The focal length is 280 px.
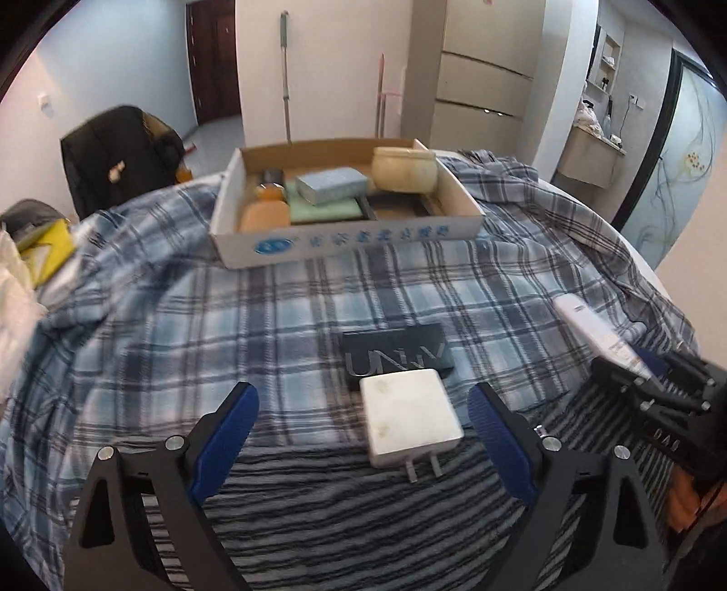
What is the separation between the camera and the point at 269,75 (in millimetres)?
1054

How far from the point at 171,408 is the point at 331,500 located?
12.3cm

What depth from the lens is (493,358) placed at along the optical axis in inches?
7.35

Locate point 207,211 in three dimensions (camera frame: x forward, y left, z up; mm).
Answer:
(267, 175, 108)

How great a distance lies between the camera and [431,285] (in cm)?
22.8

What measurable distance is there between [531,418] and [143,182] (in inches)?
59.19

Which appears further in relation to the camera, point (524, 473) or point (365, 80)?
point (365, 80)

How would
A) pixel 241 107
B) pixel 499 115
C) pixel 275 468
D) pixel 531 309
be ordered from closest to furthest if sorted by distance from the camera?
pixel 275 468
pixel 531 309
pixel 499 115
pixel 241 107

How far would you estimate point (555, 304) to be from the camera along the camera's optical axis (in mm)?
201

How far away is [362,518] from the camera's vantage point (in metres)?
0.10

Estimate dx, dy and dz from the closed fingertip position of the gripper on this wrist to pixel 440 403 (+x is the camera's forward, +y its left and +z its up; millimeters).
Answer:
(8, -42, -16)

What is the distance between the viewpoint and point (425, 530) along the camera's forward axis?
0.09 meters

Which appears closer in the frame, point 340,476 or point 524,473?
point 524,473

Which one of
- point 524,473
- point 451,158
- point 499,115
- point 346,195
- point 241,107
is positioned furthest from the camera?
point 241,107

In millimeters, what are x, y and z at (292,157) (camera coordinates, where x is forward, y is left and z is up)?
(314, 91, 193)

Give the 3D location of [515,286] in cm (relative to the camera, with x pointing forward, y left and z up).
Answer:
(23.0, -14.0, 1.9)

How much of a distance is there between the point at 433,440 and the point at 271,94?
5.548 feet

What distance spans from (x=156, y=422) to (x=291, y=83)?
164.2 centimetres

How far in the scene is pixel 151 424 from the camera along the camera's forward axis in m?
0.14

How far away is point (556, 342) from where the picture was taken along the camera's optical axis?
0.20 meters

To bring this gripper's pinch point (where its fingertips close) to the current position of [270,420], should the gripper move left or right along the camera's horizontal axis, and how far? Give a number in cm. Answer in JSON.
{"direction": "left", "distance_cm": 5.4}

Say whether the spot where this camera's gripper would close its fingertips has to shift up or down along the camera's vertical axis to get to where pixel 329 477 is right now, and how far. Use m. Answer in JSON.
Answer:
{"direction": "down", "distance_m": 0.051}

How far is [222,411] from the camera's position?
82mm

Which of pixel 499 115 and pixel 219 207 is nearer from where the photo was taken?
pixel 219 207

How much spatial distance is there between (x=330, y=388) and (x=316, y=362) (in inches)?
0.81

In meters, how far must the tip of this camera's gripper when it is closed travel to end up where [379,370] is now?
0.03

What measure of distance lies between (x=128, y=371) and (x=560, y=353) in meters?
0.34
